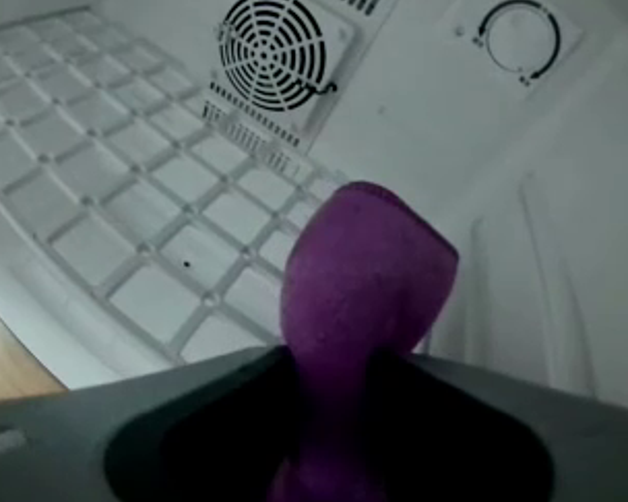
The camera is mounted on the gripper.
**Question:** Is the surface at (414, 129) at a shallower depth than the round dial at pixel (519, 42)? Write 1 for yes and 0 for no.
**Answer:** 0

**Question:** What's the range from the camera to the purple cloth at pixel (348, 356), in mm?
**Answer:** About 105 millimetres from the camera.

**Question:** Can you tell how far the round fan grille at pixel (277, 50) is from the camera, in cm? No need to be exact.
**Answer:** The camera is 17 centimetres from the round fan grille at pixel (277, 50).

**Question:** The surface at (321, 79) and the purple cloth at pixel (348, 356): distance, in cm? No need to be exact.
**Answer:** I get 16 centimetres.

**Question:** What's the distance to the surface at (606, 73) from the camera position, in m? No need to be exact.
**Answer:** 0.11 metres.

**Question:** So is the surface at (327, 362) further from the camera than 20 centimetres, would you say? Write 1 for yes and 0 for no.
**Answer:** 0

